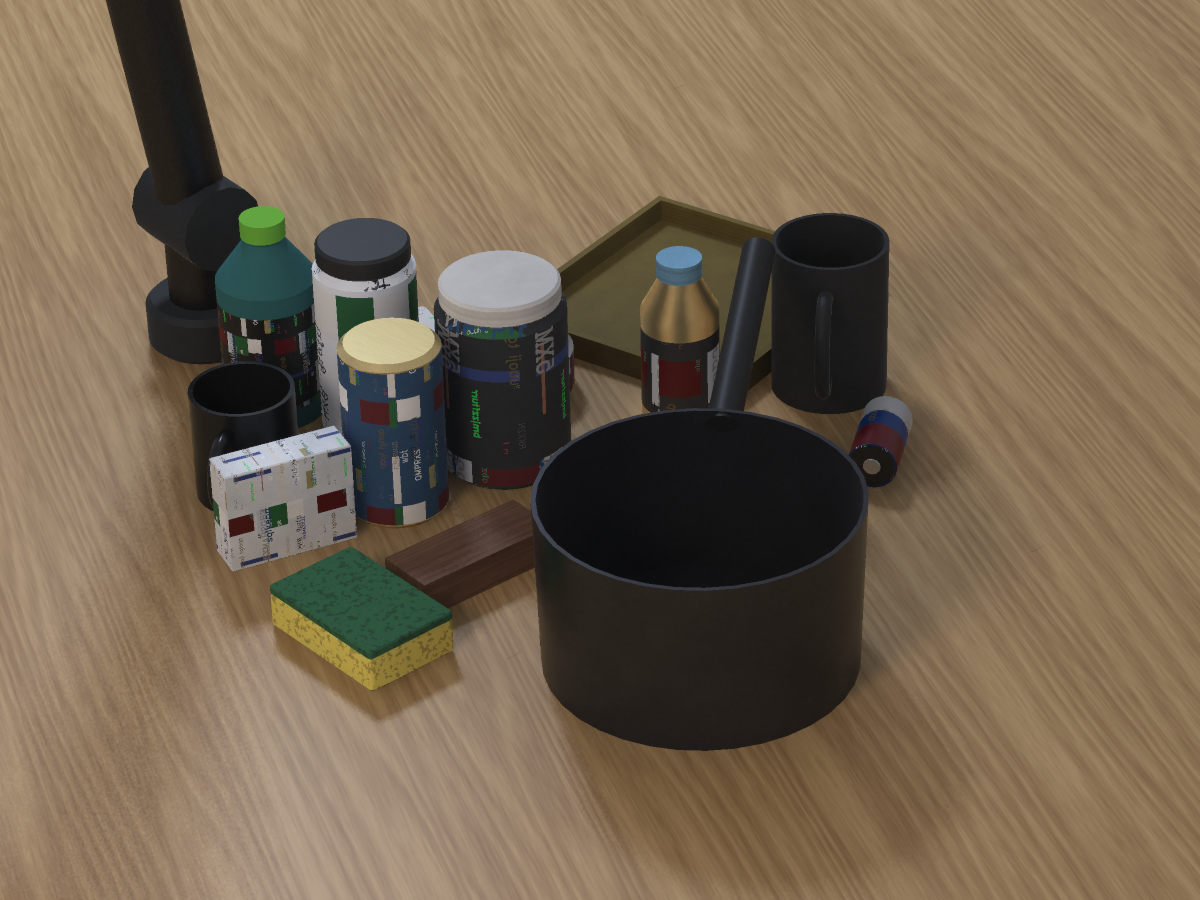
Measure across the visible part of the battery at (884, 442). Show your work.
True size ≈ 3.2 cm
Edge pixels: (856, 433), (903, 449)
Size in the image = sqrt((903 - 856)^2 + (449 - 433)^2) = 50 px
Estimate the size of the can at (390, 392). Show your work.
True size ≈ 13.4 cm
Edge pixels: (387, 318), (398, 527)
Size in the image = sqrt((398 - 387)^2 + (527 - 318)^2) = 209 px
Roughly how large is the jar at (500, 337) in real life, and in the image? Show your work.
True size ≈ 15.4 cm
Edge pixels: (498, 250), (506, 489)
Size in the image = sqrt((506 - 498)^2 + (489 - 250)^2) = 239 px
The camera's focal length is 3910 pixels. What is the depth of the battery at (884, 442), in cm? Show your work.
Depth = focal length * true size / size in the image = 3910 * 3.2 / 50 = 250.2 cm
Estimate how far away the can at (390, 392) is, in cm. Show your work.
Depth = focal length * true size / size in the image = 3910 * 13.4 / 209 = 250.7 cm
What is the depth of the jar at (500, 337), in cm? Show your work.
Depth = focal length * true size / size in the image = 3910 * 15.4 / 239 = 251.9 cm
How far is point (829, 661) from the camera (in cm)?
229.4
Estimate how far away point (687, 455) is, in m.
2.407
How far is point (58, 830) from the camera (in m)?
2.236
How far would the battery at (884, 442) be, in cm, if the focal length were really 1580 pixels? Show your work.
Depth = focal length * true size / size in the image = 1580 * 3.2 / 50 = 101.1 cm
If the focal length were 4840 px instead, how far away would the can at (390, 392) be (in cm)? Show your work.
Depth = focal length * true size / size in the image = 4840 * 13.4 / 209 = 310.3 cm
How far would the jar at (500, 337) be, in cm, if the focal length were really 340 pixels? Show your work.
Depth = focal length * true size / size in the image = 340 * 15.4 / 239 = 21.9 cm
